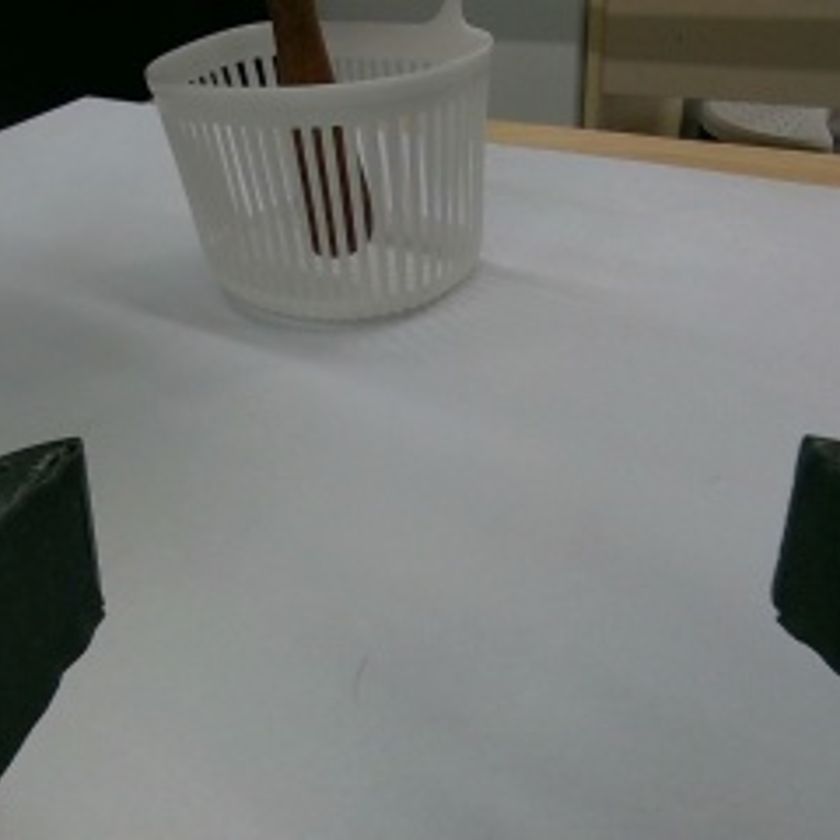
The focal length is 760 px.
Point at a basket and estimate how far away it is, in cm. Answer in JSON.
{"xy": [330, 169], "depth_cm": 26.8}
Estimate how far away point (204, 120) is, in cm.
27.2
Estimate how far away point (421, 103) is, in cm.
25.7
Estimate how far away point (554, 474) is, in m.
0.232
